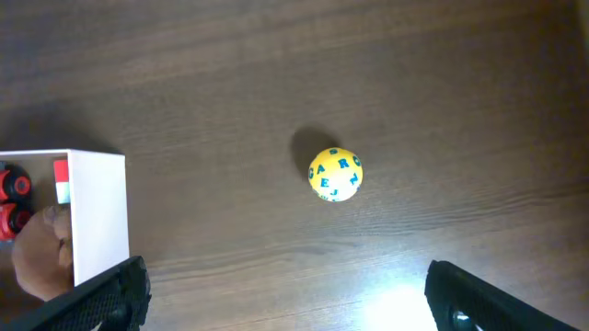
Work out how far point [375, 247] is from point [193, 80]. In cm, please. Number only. 33.6
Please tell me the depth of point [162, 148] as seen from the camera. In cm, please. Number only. 40.0
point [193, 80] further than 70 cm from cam No
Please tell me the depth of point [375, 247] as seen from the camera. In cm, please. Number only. 40.5
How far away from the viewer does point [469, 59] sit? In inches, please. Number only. 16.6
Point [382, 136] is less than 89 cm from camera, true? Yes
